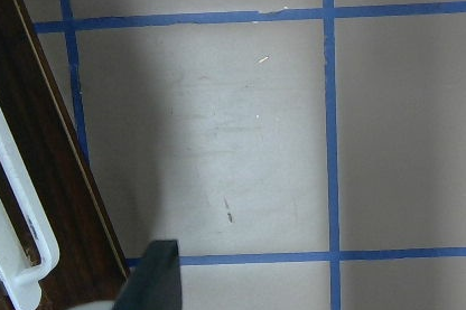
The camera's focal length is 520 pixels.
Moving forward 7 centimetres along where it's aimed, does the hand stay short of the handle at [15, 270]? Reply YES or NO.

YES.

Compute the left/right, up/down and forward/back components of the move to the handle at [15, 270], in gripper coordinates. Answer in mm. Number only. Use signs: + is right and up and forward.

[-201, -95, 163]

